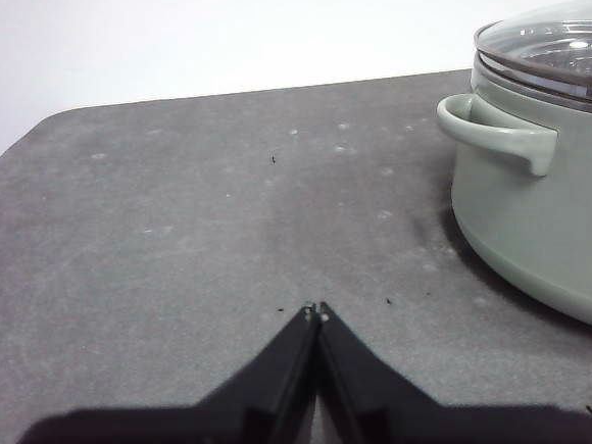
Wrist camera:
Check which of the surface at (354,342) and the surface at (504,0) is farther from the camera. surface at (504,0)
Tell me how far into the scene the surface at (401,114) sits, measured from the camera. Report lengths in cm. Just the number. 60.3
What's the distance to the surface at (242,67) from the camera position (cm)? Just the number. 74.7
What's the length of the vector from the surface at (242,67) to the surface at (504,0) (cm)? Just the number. 42.5
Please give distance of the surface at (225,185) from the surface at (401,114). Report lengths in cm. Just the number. 26.6
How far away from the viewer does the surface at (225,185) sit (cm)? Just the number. 47.7
